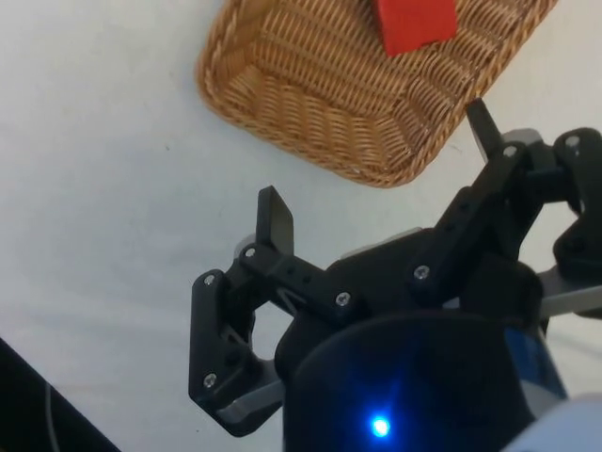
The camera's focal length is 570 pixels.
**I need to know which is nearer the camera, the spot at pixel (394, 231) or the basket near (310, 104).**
the basket near (310, 104)

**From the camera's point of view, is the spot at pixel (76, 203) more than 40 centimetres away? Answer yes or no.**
yes

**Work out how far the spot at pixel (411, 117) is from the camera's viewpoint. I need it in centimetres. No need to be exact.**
46 centimetres

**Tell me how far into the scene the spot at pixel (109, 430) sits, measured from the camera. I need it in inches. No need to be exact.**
31 inches

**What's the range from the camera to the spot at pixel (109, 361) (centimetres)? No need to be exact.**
69 centimetres

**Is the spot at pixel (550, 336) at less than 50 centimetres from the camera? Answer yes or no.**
no

